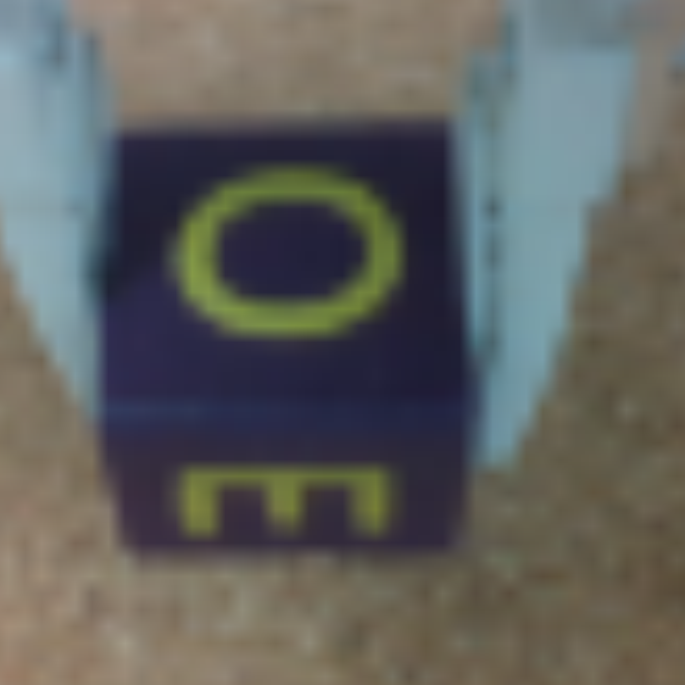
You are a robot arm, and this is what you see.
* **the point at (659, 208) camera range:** 30.9 centimetres
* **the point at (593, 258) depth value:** 30.4 centimetres
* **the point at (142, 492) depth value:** 17.8 centimetres
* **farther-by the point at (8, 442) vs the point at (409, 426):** 11.8 centimetres
